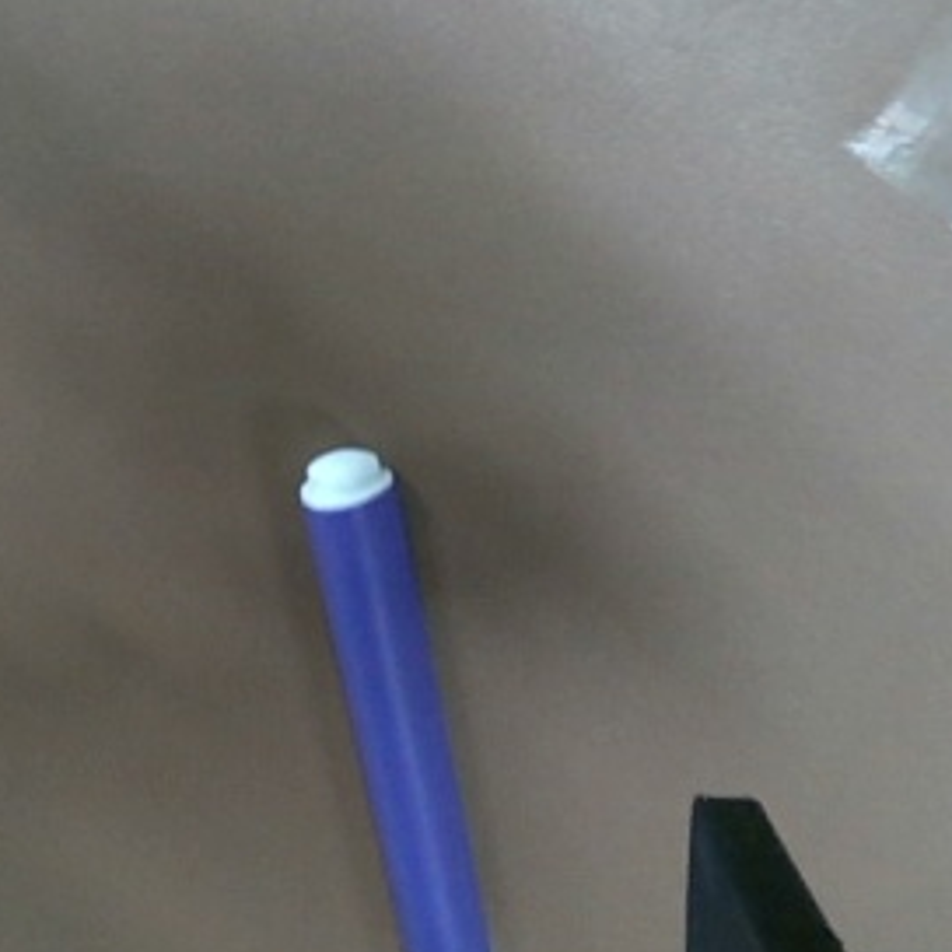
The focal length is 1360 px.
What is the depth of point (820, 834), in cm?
23.4
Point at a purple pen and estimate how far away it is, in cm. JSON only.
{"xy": [355, 516], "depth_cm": 21.9}
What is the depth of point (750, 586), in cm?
22.4
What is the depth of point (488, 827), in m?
0.239
